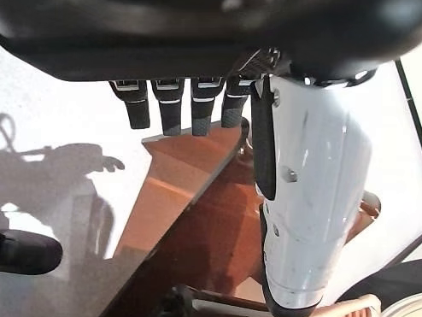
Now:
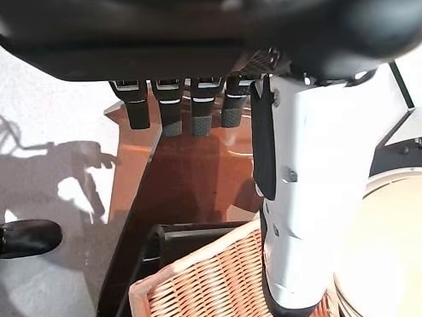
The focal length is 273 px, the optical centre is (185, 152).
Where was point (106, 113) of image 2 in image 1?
[143, 141]
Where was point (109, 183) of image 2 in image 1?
[125, 214]
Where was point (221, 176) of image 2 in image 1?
[241, 238]
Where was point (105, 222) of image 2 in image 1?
[109, 256]
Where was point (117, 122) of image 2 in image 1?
[151, 153]
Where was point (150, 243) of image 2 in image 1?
[169, 305]
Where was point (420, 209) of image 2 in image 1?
out of view
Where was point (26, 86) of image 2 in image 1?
[76, 96]
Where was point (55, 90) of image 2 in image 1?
[101, 107]
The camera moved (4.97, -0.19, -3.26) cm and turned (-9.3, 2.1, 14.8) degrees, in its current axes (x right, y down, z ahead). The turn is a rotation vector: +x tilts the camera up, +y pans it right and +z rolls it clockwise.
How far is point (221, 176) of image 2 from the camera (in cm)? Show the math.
Same point in image 1: (241, 238)
Lens distortion: small
Corrected for the turn = (241, 238) rotated by (9.3, -2.1, -14.8) degrees = (243, 176)
Shift in x = 243 - 221 = 22 px
Pixels from centre = 243 - 185 = 58 px
Depth = (focal length × move right - pixels from centre × move ahead) / shift = (273 × 4.97 - 58 × (-3.26)) / 22 = (1356.81 - (-189.08)) / 22 = 1545.89 / 22 = 70.3 cm
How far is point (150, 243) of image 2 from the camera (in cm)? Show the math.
Same point in image 1: (169, 305)
Lens distortion: small
Corrected for the turn = (169, 305) rotated by (9.3, -2.1, -14.8) degrees = (192, 252)
Shift in x = 192 - 150 = 42 px
Pixels from centre = 192 - 185 = 7 px
Depth = (focal length × move right - pixels from centre × move ahead) / shift = (273 × 4.97 - 7 × (-3.26)) / 42 = (1356.81 - (-22.82)) / 42 = 1379.63 / 42 = 32.8 cm
